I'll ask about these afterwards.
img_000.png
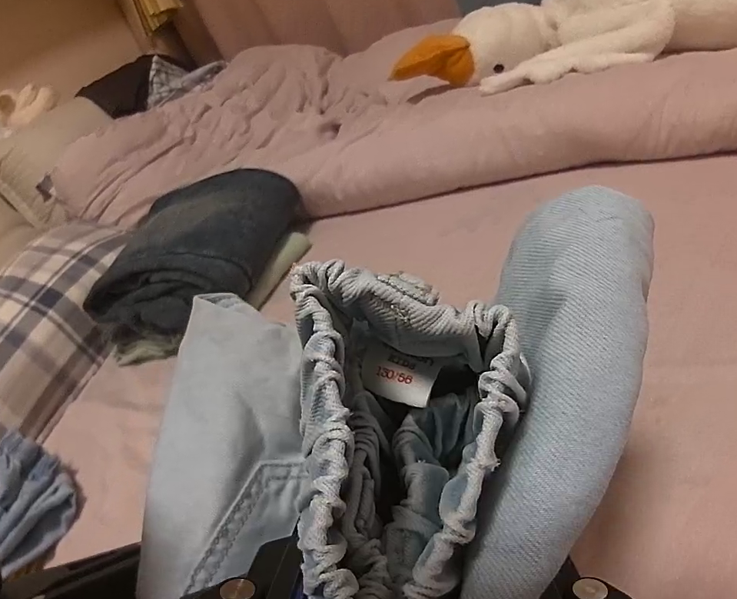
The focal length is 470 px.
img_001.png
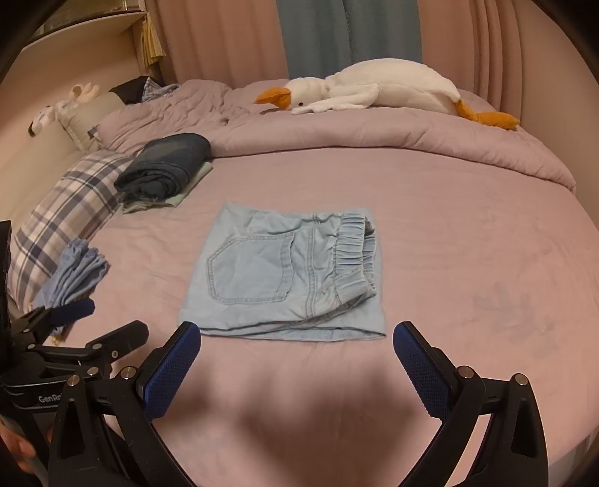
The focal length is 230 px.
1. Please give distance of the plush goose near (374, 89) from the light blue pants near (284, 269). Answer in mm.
609 millimeters
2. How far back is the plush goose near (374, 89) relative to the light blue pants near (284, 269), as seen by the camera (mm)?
246 millimeters
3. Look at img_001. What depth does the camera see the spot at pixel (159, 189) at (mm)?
434 millimeters
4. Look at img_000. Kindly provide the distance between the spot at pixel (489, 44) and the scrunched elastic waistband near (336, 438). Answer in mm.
674 millimeters
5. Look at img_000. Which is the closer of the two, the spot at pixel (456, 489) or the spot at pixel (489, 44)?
the spot at pixel (456, 489)
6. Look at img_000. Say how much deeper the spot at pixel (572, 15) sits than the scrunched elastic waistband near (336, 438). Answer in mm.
477 millimeters
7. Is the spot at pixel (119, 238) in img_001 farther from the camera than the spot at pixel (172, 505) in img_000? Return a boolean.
true
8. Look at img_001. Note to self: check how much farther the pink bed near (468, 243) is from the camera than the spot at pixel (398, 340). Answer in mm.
164 millimeters
